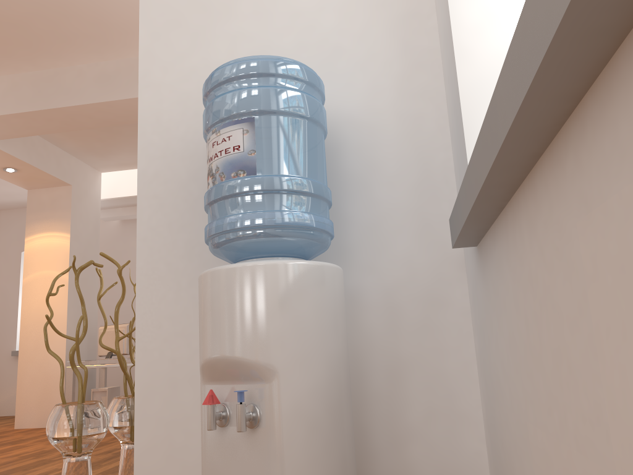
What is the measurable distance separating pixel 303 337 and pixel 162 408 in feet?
2.39

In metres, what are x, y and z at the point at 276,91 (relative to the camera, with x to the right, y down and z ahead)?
(-0.11, -0.40, 1.51)

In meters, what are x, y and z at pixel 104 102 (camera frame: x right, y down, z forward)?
(-1.91, -1.22, 4.96)

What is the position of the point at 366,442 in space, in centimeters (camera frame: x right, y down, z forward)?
(15, 63, 169)

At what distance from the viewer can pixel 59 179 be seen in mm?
6877

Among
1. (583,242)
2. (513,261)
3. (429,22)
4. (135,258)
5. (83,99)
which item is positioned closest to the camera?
(583,242)

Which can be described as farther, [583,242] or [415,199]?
[415,199]

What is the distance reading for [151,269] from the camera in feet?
6.28

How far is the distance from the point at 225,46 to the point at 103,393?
5.79 metres

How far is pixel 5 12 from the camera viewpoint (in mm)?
4250

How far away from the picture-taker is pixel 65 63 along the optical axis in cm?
501

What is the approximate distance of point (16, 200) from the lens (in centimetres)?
892

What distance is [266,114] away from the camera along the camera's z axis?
1.50 meters

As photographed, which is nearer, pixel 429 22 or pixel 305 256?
pixel 305 256

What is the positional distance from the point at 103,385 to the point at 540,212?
24.0 feet

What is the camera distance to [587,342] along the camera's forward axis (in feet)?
2.17

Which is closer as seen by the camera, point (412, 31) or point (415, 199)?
point (415, 199)

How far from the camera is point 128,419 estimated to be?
2033 mm

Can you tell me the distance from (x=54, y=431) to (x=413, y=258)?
1319mm

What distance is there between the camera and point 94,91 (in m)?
4.97

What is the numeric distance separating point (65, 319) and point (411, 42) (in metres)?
6.15

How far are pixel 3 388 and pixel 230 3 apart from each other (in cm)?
878

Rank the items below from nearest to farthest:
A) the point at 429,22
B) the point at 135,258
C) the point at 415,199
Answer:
the point at 415,199 → the point at 429,22 → the point at 135,258
